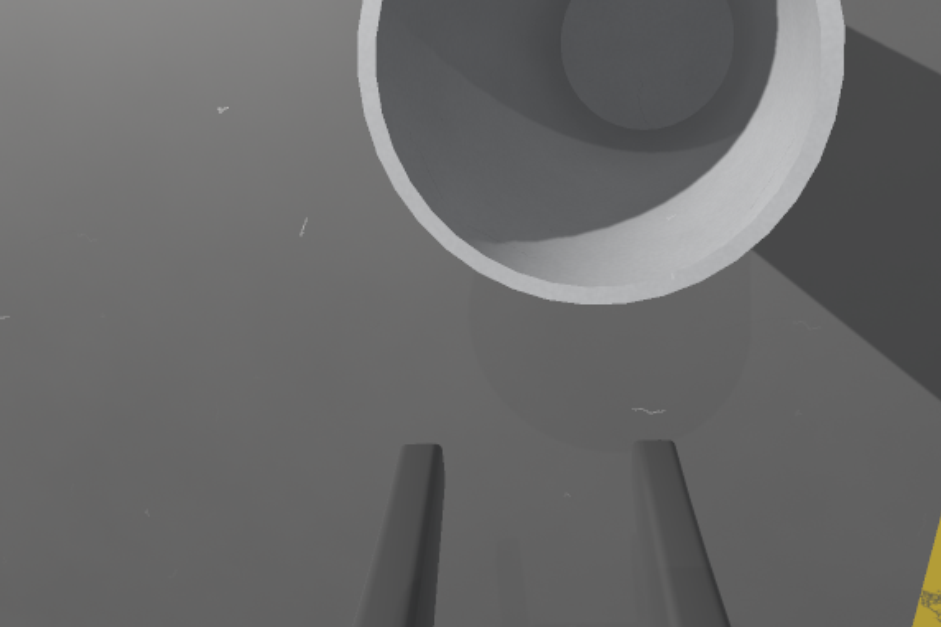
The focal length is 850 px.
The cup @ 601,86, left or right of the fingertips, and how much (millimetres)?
right: 18mm
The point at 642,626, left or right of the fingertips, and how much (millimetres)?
right: 37mm
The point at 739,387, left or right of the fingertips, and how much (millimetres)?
right: 60mm
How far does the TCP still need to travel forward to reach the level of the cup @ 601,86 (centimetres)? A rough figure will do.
11cm
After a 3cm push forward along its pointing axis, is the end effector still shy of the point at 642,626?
yes
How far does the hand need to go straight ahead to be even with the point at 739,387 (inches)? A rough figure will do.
3in
